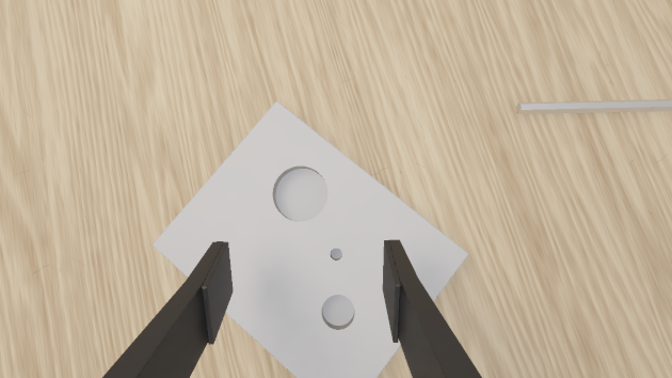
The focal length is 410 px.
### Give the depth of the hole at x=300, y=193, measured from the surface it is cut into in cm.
0.9 cm

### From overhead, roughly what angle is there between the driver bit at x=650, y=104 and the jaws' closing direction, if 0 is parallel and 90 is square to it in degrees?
0°

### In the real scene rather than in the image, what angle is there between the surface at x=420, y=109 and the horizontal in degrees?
0°

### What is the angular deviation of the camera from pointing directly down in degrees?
6°

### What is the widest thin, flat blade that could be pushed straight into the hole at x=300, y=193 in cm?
2.6 cm

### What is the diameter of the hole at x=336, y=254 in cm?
0.5 cm

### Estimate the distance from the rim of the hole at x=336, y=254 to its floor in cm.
0.8 cm

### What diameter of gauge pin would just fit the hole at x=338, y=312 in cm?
1.5 cm

